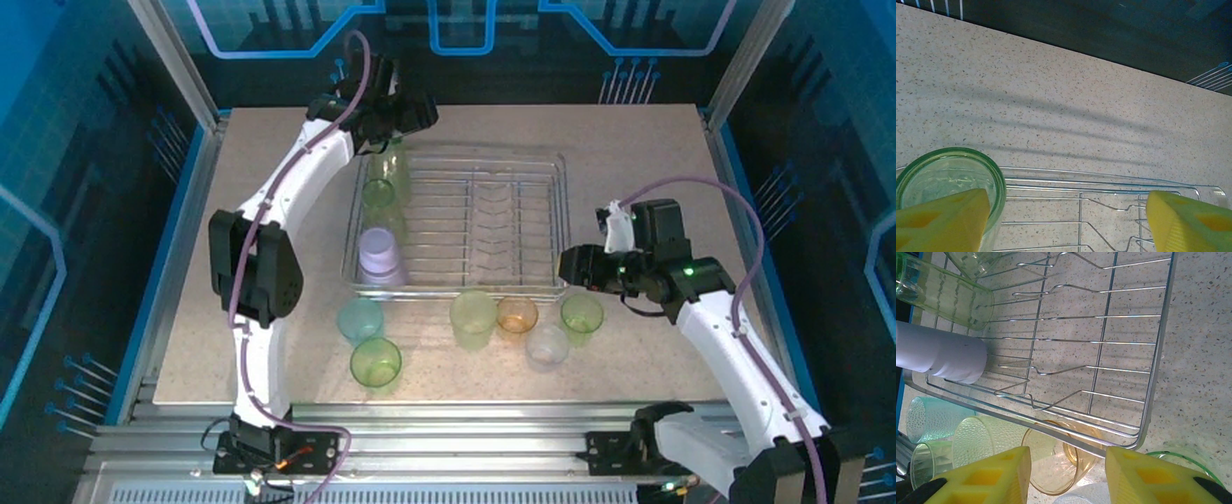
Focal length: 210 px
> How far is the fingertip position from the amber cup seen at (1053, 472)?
Approx. 6.9 in
